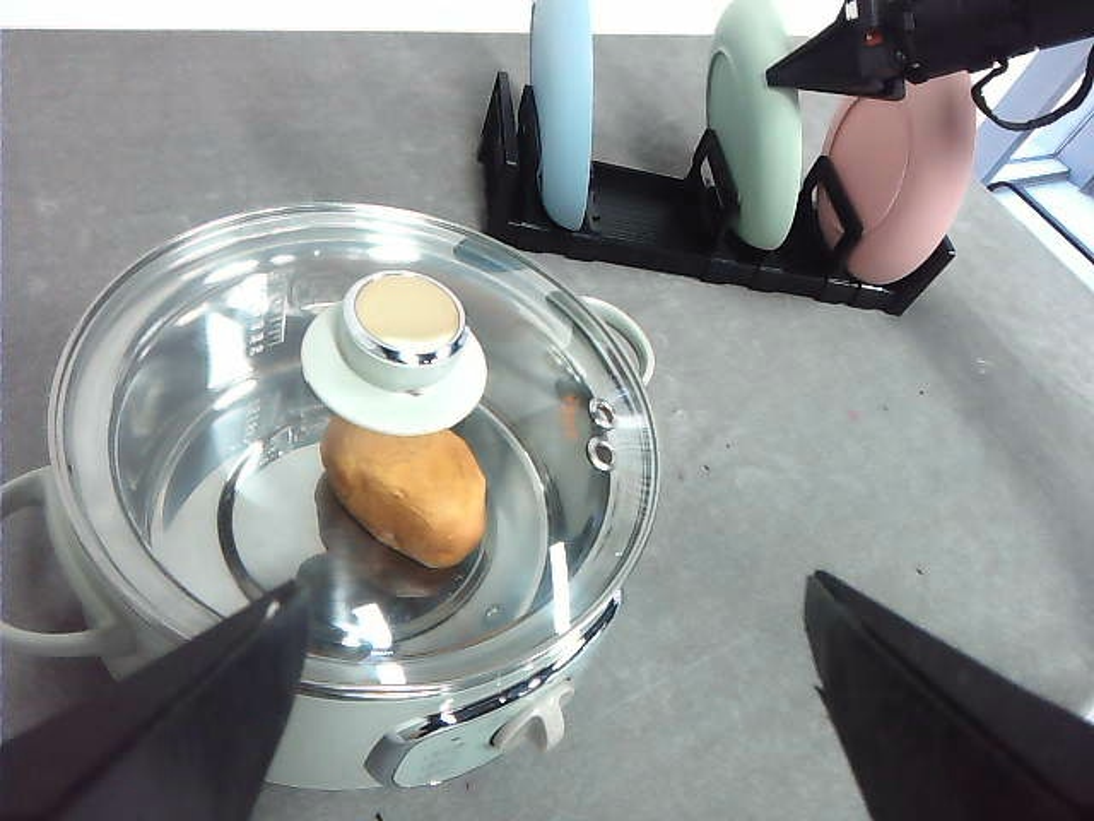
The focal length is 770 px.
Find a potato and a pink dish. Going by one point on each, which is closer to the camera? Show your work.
Potato: pixel (412, 488), depth ≈ 35.3 cm
Pink dish: pixel (901, 154), depth ≈ 61.1 cm
Depths: 35.3 < 61.1
Closer: potato
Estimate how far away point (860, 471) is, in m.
0.601
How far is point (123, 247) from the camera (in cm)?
51.5
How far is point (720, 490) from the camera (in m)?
0.547
